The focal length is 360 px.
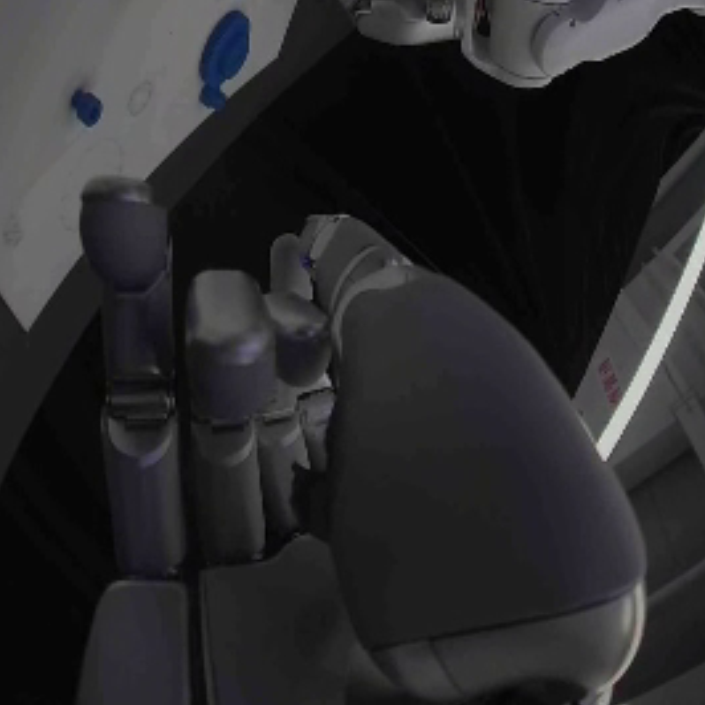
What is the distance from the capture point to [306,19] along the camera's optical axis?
0.409 metres

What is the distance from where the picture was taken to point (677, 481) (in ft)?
6.021

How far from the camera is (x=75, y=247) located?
23.1 cm

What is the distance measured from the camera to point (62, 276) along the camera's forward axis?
0.764 feet

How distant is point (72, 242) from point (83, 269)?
4.7 cm

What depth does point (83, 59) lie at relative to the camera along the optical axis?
126 millimetres

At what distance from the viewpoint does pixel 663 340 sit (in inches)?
56.83

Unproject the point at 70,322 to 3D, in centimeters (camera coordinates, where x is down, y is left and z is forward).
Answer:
(-1.8, 27.3, 28.5)

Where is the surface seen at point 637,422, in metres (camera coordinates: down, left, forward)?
(0.427, -1.926, 1.936)

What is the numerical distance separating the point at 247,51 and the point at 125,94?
14.3 centimetres

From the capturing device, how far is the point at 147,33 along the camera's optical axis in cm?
16.1

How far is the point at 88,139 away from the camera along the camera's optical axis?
0.560 ft

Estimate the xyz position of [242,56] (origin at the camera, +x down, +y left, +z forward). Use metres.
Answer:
(-0.216, 0.106, 0.277)

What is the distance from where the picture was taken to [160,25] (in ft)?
0.552
